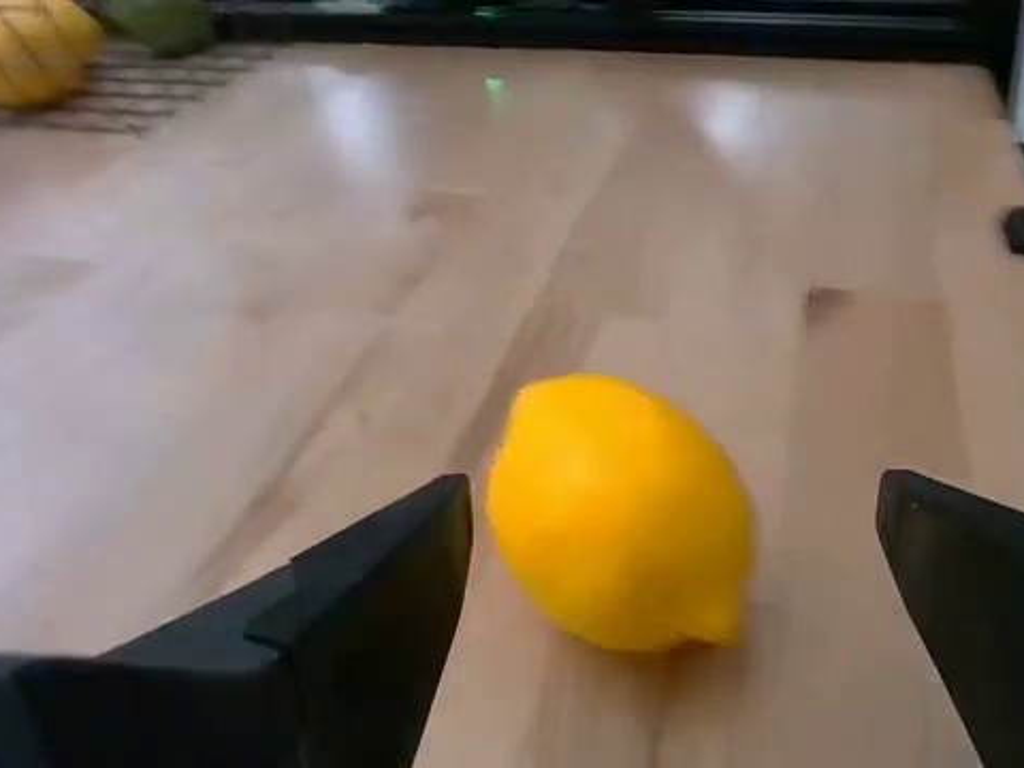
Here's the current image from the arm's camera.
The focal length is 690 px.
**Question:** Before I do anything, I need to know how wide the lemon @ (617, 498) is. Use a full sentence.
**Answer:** In reality, the lemon @ (617, 498) is 5.5 centimeters wide.

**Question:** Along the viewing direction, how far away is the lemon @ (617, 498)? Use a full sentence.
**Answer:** Relative to the camera, the lemon @ (617, 498) sits at a depth of 12.9 centimeters.

